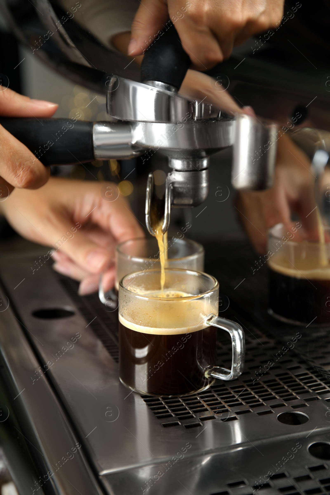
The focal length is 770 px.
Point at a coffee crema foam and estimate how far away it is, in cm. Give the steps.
Pixel: (166, 314)
Edges: (118, 316), (216, 312)
Size in pixels = sqrt((216 - 118)**2 + (316 - 312)**2) = 98 px
Real size ~ 6.4 cm
Distance from the camera = focal length * real size / size in pixels = 770 * 6.4 / 98 = 50.3 cm
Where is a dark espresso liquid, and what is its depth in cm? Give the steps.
Pixel: (166, 361)
Edges: (119, 362), (215, 360)
Size in pixels = sqrt((215 - 119)**2 + (362 - 360)**2) = 96 px
Real size ~ 6.3 cm
Distance from the camera = focal length * real size / size in pixels = 770 * 6.3 / 96 = 50.5 cm
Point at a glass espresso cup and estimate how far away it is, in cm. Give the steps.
Pixel: (173, 333)
Edges: (149, 270), (195, 392)
Size in pixels = sqrt((195 - 149)**2 + (392 - 270)**2) = 130 px
Real size ~ 8.5 cm
Distance from the camera = focal length * real size / size in pixels = 770 * 8.5 / 130 = 50.3 cm
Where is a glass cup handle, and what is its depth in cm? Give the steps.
Pixel: (236, 349)
Edges: (228, 319), (229, 379)
Size in pixels = sqrt((229 - 228)**2 + (379 - 319)**2) = 60 px
Real size ~ 3.8 cm
Distance from the camera = focal length * real size / size in pixels = 770 * 3.8 / 60 = 48.8 cm
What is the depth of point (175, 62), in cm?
44.2
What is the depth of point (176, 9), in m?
0.421
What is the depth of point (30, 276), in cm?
70.3
